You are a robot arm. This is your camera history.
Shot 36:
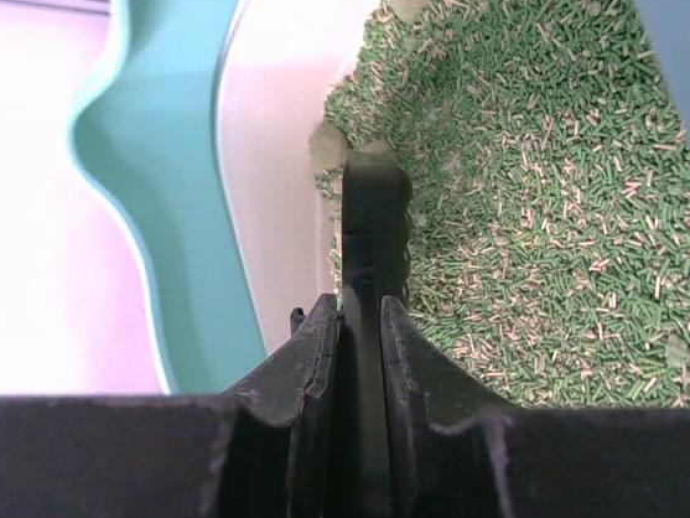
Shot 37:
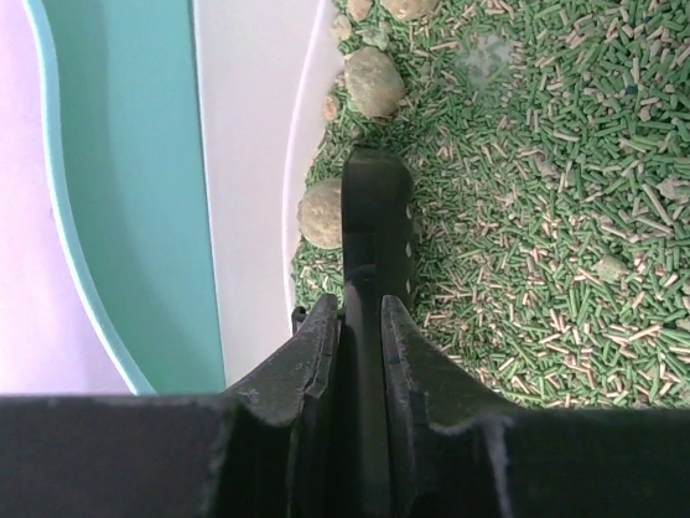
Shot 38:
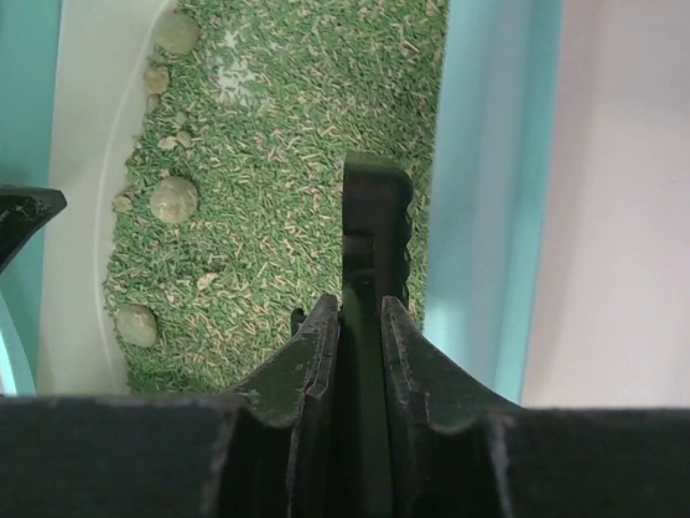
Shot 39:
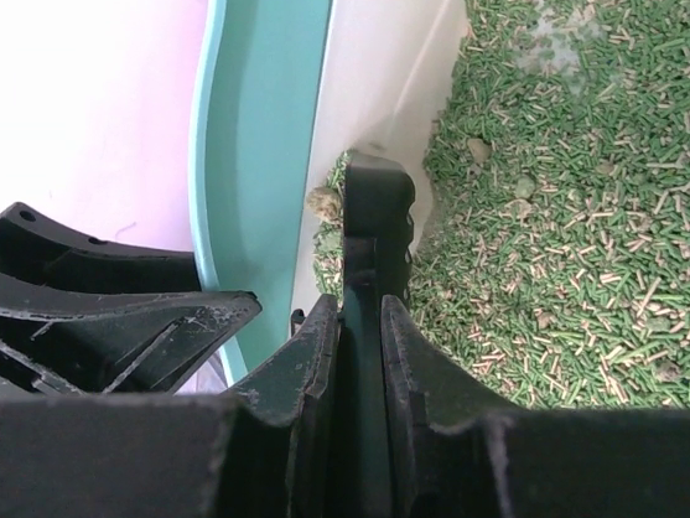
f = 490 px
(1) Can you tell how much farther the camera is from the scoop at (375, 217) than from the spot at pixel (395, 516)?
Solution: The gap is 9.4 centimeters.
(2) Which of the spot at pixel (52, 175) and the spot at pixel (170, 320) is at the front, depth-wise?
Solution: the spot at pixel (170, 320)
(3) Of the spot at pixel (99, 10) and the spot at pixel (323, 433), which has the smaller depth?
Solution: The spot at pixel (323, 433), it seems.
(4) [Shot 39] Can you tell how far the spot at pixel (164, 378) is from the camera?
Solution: 23.3 centimeters.
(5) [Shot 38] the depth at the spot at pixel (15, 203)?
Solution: Approximately 28.1 centimeters.
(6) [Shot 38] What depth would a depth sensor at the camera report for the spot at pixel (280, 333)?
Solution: Roughly 36.1 centimeters from the viewpoint.
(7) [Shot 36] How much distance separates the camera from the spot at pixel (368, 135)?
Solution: Roughly 31.5 centimeters.
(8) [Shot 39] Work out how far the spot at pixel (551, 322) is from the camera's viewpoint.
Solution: It's roughly 21.8 centimeters from the lens.
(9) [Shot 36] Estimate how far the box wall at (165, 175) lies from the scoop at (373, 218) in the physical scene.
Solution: Best guess: 16.1 centimeters.
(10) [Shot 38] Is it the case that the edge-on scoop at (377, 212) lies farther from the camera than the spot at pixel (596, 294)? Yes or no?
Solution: No.
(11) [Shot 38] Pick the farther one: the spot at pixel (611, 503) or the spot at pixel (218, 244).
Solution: The spot at pixel (218, 244) is deeper.
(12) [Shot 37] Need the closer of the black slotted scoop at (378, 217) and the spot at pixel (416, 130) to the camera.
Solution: The black slotted scoop at (378, 217) is nearer.
